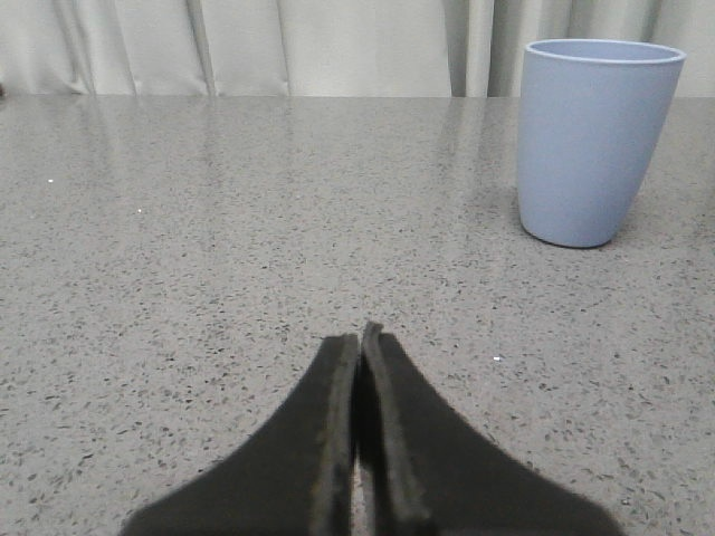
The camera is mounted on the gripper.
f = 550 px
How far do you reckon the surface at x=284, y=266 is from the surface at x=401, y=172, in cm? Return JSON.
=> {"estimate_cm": 16.5}
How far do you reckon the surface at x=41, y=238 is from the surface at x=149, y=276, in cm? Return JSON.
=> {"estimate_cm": 8.8}
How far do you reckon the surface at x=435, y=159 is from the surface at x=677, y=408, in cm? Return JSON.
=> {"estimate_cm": 29.0}
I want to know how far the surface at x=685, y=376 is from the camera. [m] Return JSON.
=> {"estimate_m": 0.219}
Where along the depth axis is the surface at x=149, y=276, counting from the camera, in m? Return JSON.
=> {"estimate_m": 0.285}
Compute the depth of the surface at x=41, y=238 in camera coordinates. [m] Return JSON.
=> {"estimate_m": 0.323}
